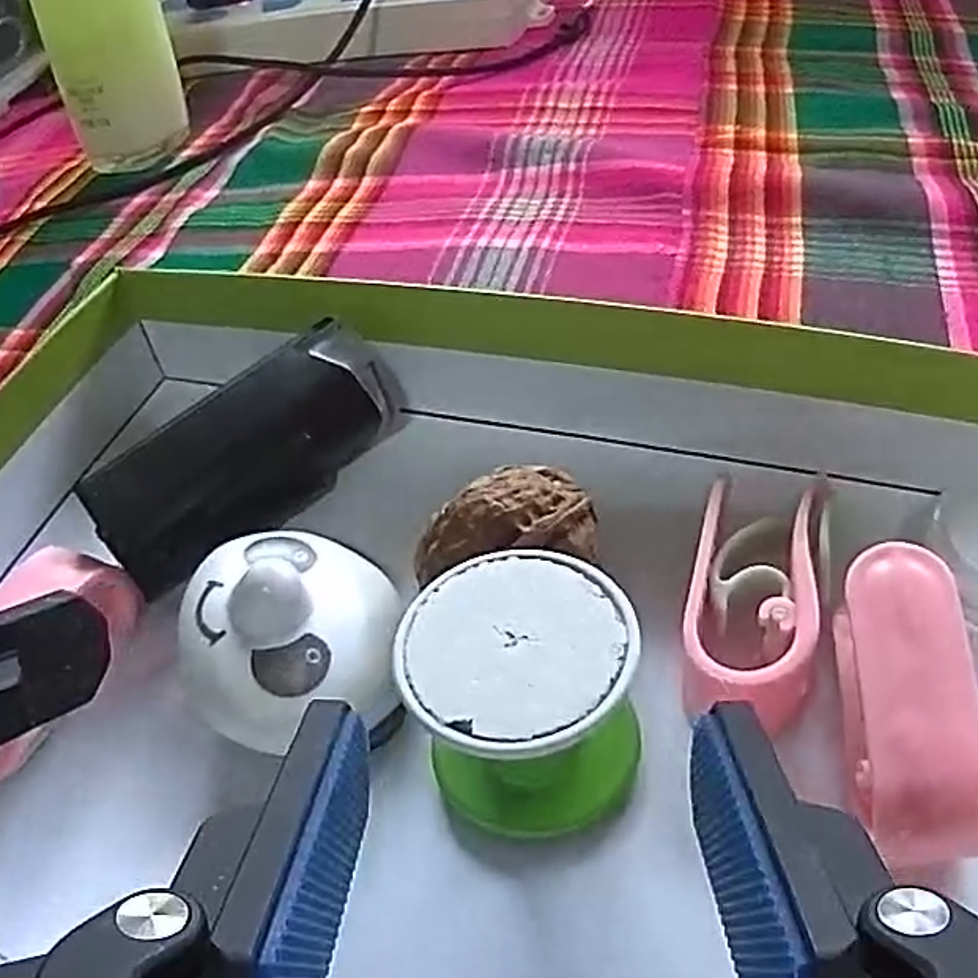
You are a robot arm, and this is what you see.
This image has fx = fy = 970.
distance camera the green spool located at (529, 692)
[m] 0.125 m.
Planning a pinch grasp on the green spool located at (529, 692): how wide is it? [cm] 3.0 cm.
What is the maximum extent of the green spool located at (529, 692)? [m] 0.044 m.
